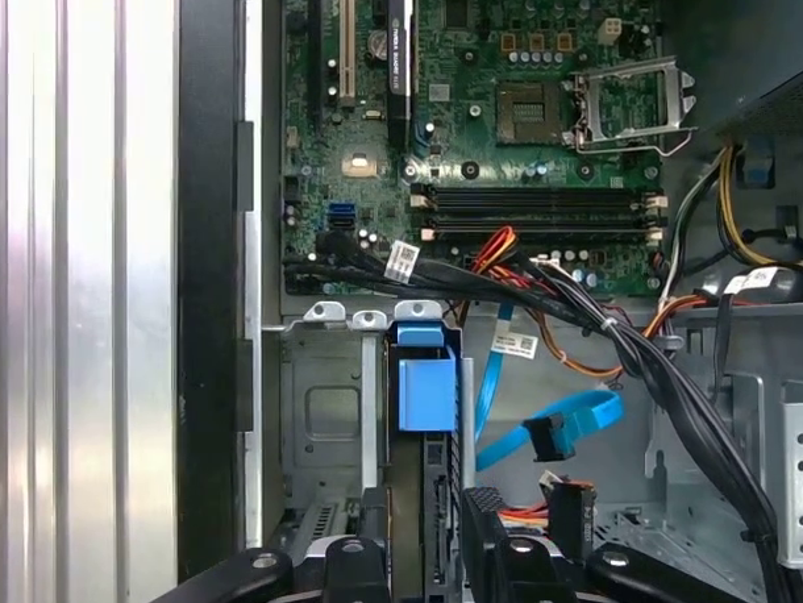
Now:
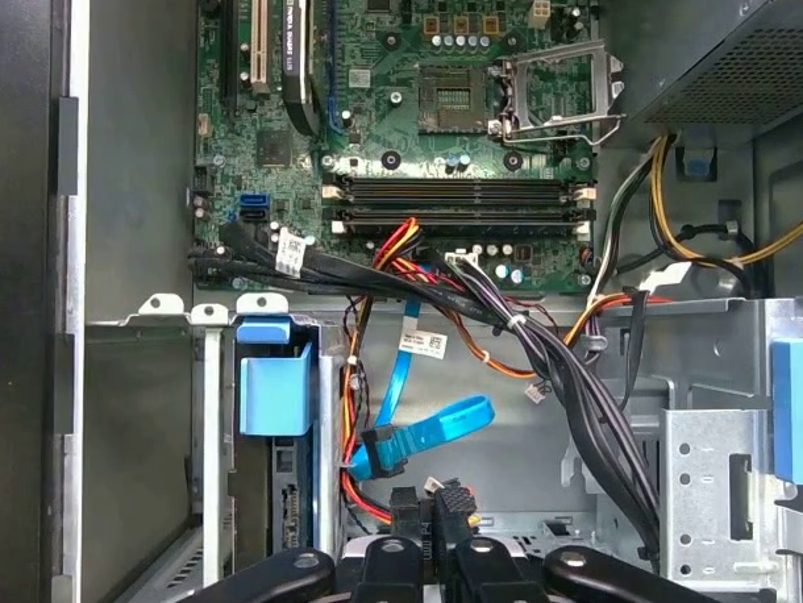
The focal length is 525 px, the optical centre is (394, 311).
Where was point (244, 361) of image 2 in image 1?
[402, 363]
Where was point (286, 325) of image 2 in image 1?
[439, 330]
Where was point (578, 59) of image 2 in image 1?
[646, 74]
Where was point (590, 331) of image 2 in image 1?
[664, 331]
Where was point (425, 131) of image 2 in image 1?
[503, 142]
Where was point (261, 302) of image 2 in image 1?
[417, 308]
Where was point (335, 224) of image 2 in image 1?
[424, 232]
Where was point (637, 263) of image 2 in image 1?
[701, 267]
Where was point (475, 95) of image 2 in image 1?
[549, 108]
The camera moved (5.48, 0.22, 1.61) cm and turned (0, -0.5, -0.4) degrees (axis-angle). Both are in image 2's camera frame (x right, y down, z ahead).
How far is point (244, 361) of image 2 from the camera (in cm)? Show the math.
Same point in image 1: (402, 363)
Lens distortion: small
Without the rotation = (402, 363) rotated by (0, 0.5, 0.4) degrees = (406, 363)
Disparity in x = 406 - 244 = 162 px
Pixels from centre = 406 - 394 = 12 px
Depth = (focal length * move right - pixels from centre * move ahead) / disparity = (525 * 5.48 - 12 * 1.61) / 162 = (2877 - 19.32) / 162 = 2857.68 / 162 = 17.6 cm
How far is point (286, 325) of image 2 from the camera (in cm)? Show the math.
Same point in image 1: (439, 330)
Lens distortion: small
Without the rotation = (439, 330) rotated by (0, 0.5, 0.4) degrees = (443, 330)
Disparity in x = 443 - 286 = 157 px
Pixels from centre = 443 - 394 = 49 px
Depth = (focal length * move right - pixels from centre * move ahead) / disparity = (525 * 5.48 - 49 * 1.61) / 157 = (2877 - 78.89) / 157 = 2798.11 / 157 = 17.8 cm
